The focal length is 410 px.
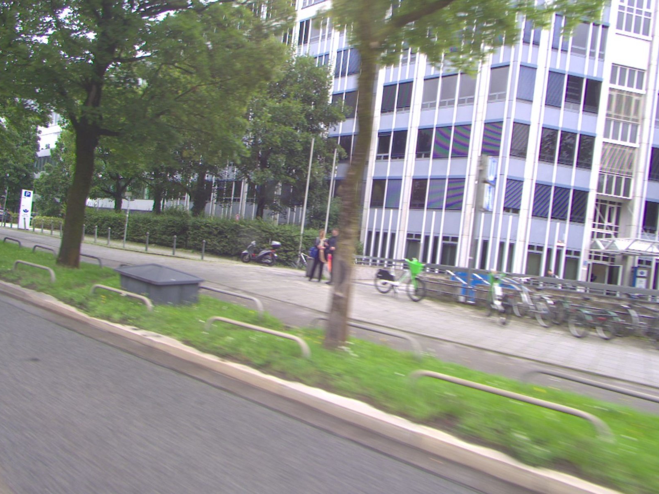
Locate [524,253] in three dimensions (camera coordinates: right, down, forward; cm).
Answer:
(1119, 39, 2310)

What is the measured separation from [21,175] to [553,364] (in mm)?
66211

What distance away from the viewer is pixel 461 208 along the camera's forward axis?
24.1 meters

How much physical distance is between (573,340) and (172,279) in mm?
7991

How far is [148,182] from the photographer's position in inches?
1249

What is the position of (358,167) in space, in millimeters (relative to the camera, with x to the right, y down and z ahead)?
(393, -1051, 5590)

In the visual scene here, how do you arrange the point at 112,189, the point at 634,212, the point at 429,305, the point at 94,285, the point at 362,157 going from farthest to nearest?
the point at 112,189 > the point at 634,212 > the point at 429,305 > the point at 94,285 > the point at 362,157

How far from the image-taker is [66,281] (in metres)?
8.67

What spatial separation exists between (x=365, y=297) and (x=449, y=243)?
14.9m

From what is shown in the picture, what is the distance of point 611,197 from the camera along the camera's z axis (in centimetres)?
2503

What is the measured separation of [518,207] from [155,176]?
938 inches

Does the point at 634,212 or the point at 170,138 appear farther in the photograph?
the point at 634,212

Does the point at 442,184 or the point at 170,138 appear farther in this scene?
the point at 442,184

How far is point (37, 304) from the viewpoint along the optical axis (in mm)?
7403

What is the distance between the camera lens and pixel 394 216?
1056 inches

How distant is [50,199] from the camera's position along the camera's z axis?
148 feet

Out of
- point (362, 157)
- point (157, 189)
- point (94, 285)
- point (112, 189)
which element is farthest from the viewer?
point (112, 189)

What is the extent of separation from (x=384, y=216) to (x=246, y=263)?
35.9 feet

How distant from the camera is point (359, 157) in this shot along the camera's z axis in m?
5.60

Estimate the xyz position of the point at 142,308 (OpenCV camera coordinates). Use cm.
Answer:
(-317, 100, 692)

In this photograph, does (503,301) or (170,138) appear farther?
(170,138)

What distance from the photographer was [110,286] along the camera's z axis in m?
8.20

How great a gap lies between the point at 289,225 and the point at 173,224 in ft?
24.7
